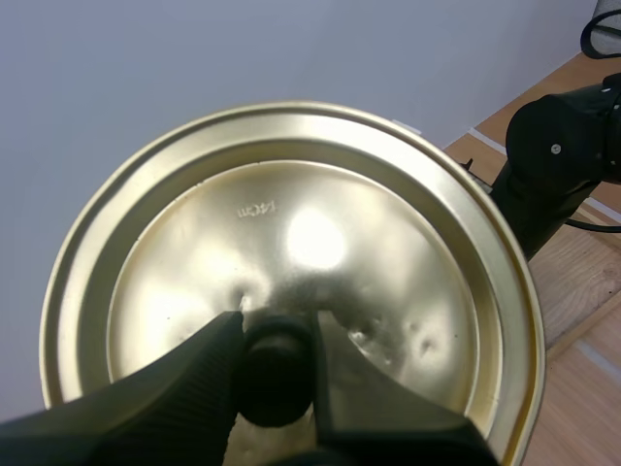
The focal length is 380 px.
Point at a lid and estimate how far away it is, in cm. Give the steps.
Position in the image: (310, 223)
Opposite edges: (66, 239), (535, 298)
Span in the image = sqrt((535 - 66)^2 + (298 - 239)^2) = 473 px
True span ≈ 15.7 cm
Distance = focal length * true span / span in the image = 380 * 15.7 / 473 = 12.6 cm
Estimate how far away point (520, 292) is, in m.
0.124
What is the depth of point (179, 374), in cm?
7.9
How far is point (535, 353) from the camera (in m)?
0.122
